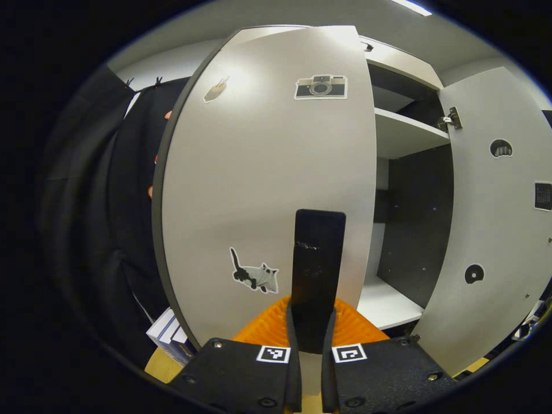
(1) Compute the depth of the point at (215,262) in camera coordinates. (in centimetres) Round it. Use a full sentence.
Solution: The point at (215,262) is at a depth of 17 centimetres.
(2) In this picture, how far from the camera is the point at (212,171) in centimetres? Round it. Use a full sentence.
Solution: Relative to the camera, the point at (212,171) sits at a depth of 16 centimetres.
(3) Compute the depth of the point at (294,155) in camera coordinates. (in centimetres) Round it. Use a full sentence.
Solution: The depth of the point at (294,155) is 15 centimetres.
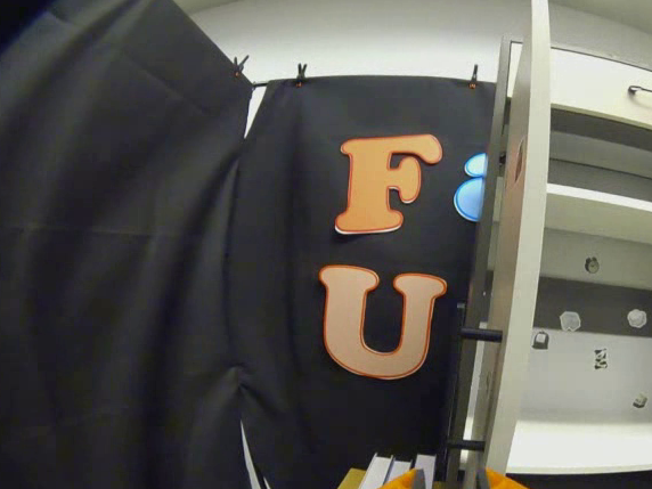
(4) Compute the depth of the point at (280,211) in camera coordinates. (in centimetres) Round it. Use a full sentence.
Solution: The point at (280,211) is at a depth of 30 centimetres.
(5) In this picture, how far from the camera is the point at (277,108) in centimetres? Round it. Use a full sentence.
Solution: Relative to the camera, the point at (277,108) sits at a depth of 32 centimetres.
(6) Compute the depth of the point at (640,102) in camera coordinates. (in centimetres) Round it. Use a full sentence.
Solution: The depth of the point at (640,102) is 12 centimetres.
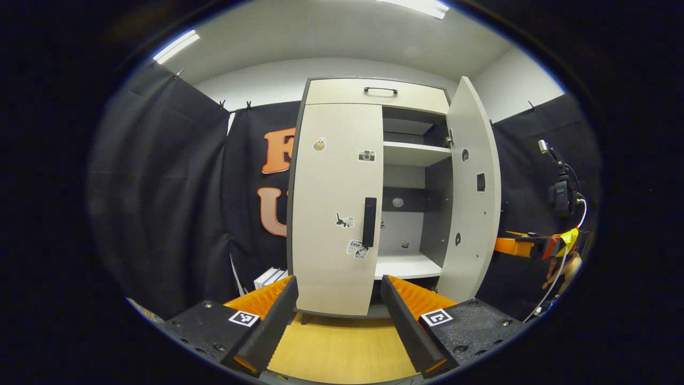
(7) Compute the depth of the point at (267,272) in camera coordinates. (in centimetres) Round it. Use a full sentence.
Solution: The point at (267,272) is at a depth of 58 centimetres.
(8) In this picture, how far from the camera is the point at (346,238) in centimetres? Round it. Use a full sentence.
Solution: Relative to the camera, the point at (346,238) sits at a depth of 47 centimetres.
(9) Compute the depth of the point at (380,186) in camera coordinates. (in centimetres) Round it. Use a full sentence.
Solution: The depth of the point at (380,186) is 47 centimetres.
